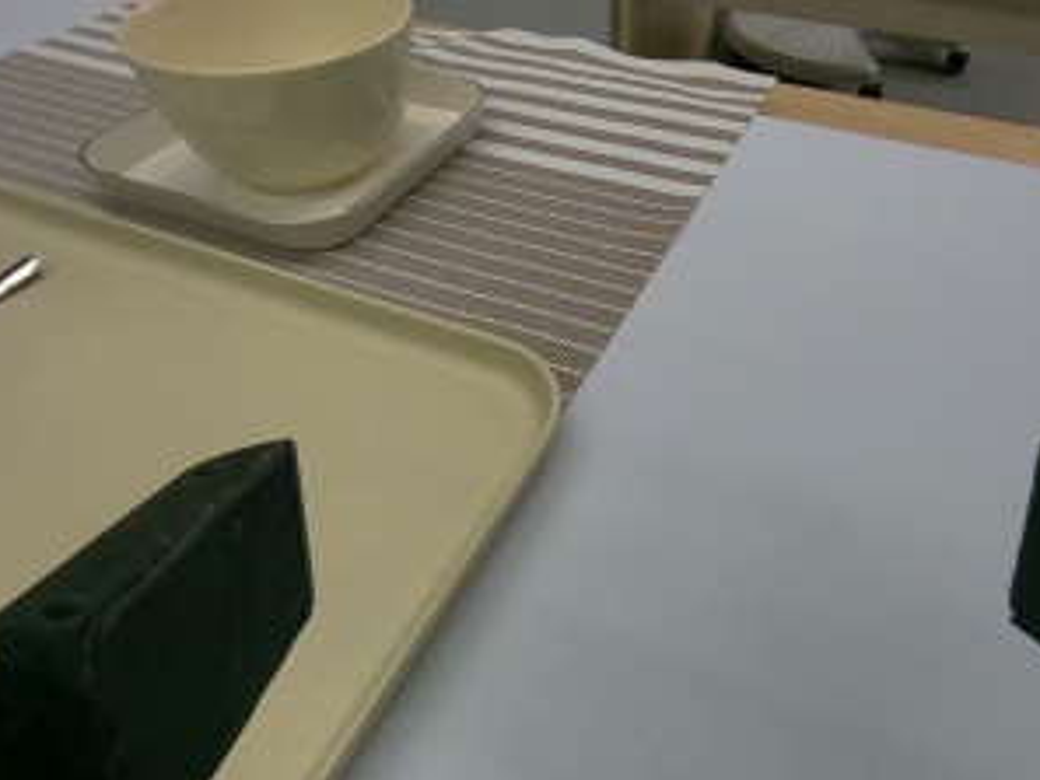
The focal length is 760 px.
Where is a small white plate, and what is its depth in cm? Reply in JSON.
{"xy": [141, 159], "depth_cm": 36.7}
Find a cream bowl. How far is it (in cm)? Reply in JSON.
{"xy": [267, 75], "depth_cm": 28.1}
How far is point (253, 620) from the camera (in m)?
0.080
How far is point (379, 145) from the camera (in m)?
0.339
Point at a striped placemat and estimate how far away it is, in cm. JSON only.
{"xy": [516, 250], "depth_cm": 31.7}
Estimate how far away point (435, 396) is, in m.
0.254
